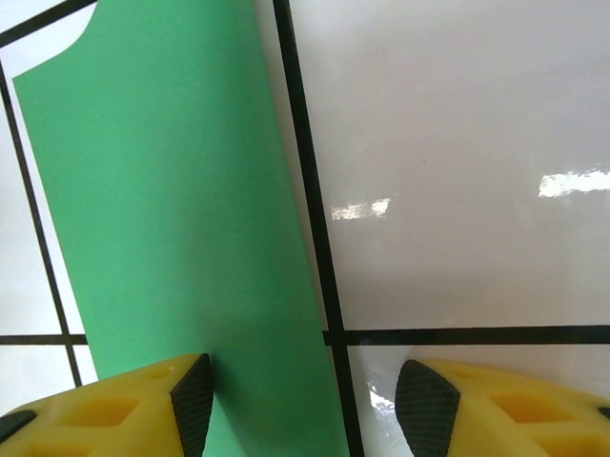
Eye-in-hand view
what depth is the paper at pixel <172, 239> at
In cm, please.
Around 10.1 centimeters.
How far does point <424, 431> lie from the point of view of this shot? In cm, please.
Estimated at 8.0 centimeters.
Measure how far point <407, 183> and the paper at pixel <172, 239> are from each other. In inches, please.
Just about 2.5 inches.
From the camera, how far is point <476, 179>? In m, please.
I'd say 0.071 meters.
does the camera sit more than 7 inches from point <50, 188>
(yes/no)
no
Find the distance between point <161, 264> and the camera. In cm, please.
It's roughly 10.3 centimeters from the lens.
